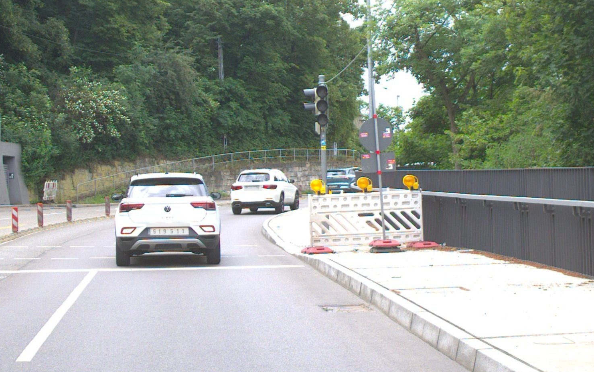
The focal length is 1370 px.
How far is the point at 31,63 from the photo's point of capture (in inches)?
2704

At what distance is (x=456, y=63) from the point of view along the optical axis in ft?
141

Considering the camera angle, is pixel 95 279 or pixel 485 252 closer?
pixel 95 279

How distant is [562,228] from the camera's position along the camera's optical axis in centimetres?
1796

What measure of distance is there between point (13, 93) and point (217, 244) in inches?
1805

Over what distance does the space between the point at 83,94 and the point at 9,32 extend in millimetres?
7454

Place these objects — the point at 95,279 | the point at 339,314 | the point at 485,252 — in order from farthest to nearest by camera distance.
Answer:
the point at 485,252
the point at 95,279
the point at 339,314

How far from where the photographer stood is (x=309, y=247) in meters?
27.4

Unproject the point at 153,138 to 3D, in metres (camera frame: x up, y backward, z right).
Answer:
(2.49, -72.30, -7.57)

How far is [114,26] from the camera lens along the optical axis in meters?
74.6

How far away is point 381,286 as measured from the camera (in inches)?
650

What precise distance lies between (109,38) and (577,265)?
6092 centimetres

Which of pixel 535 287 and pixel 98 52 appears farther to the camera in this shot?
pixel 98 52

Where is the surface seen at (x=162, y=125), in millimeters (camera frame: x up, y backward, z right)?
(3193, -72724, -7150)

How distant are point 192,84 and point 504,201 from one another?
54.8 metres

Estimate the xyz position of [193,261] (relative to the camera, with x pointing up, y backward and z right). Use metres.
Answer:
(-1.32, -24.16, -1.81)

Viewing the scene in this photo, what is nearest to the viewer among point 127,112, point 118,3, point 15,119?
point 15,119

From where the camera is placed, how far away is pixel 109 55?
75483 millimetres

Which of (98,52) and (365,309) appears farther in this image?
(98,52)

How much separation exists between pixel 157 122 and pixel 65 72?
230 inches

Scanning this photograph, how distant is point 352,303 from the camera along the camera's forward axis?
1596 cm

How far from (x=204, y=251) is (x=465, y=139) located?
22.4 meters

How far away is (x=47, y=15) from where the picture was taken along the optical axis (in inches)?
2749
